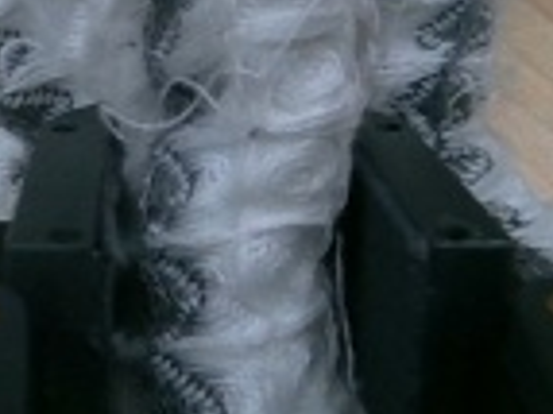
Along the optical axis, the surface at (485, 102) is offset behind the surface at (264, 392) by 0.035 m.
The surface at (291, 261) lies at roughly 0.082 m from the camera.
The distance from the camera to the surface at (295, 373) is 0.082 m.
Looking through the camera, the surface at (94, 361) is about 0.070 m away.
